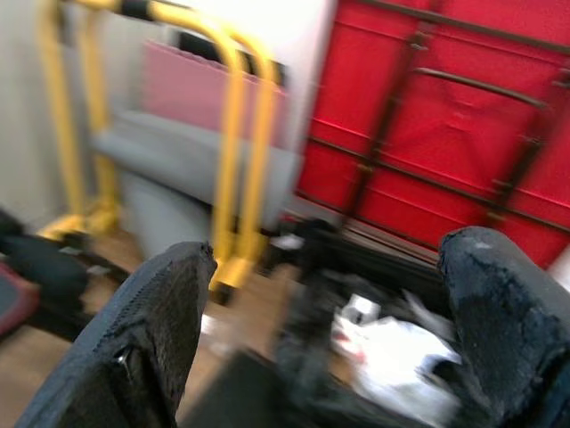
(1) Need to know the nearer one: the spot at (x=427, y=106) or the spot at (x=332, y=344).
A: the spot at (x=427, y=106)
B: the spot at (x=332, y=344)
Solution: B
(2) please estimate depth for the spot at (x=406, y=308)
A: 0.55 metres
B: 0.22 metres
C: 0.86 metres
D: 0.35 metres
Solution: C
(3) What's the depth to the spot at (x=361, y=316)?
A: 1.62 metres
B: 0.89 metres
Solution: B
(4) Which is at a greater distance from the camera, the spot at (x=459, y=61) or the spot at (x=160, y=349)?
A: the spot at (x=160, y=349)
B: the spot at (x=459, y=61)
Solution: B
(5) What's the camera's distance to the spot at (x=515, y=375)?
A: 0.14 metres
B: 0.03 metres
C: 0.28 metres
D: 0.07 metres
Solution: D
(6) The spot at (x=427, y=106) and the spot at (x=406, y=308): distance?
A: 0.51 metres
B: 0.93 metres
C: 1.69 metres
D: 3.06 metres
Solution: A
